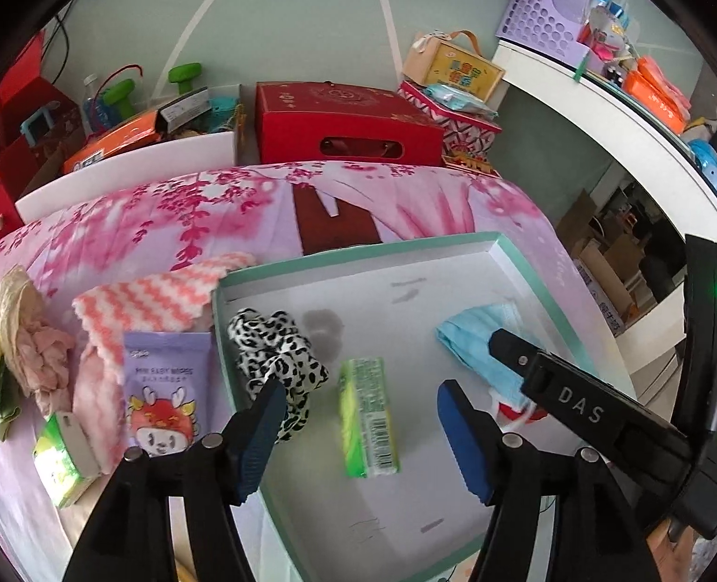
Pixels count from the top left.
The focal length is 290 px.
[request] what is distance of the point at (x=120, y=357) to the camera
[reply] approx. 135 mm
[request] Could you estimate how much farther the point at (x=389, y=98) is from the camera than the point at (x=240, y=491)?
[reply] approx. 478 mm
[request] Is the point at (x=402, y=432) nearer to the point the photo was taken from than the point at (x=276, y=502)?
[reply] no
[request] Find the distance between the point at (x=431, y=391) and the camera.
[reply] approx. 198 mm
[request] Taking 1000 mm as the threshold, is the point at (x=427, y=148) beyond it from the camera?
[reply] no
[request] how far apart the point at (x=431, y=391) and the point at (x=120, y=357)
[reply] approx. 223 mm
